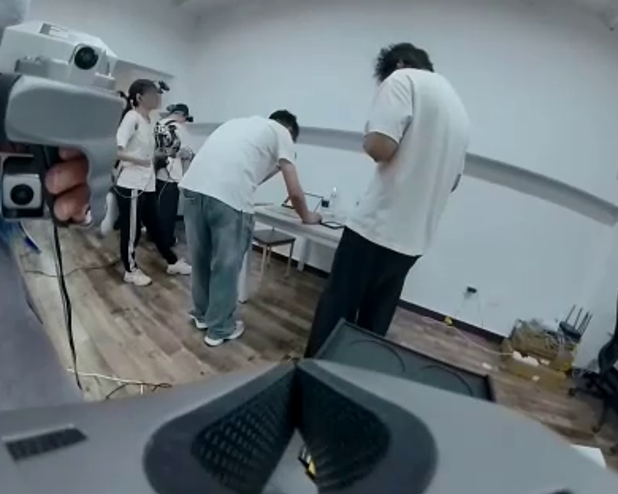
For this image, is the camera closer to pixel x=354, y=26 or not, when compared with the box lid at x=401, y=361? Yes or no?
No
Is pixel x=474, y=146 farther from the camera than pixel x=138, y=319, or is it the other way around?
pixel x=474, y=146
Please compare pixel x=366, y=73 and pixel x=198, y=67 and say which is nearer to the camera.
pixel x=366, y=73
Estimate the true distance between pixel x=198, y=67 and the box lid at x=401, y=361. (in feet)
12.5
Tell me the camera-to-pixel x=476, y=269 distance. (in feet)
6.0
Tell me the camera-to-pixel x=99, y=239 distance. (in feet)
7.4
